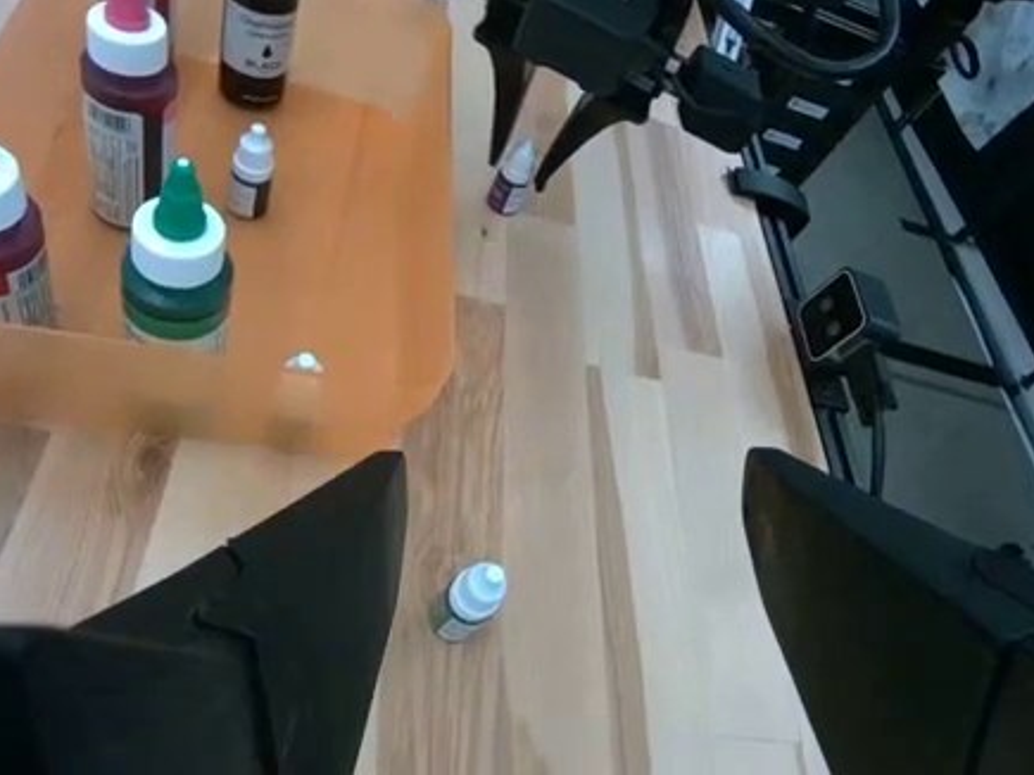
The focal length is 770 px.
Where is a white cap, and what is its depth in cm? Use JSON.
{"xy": [476, 593], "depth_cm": 26.7}
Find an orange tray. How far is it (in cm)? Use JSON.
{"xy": [345, 255], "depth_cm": 38.5}
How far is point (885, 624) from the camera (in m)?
0.072
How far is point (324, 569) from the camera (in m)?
0.073
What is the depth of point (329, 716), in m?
0.075
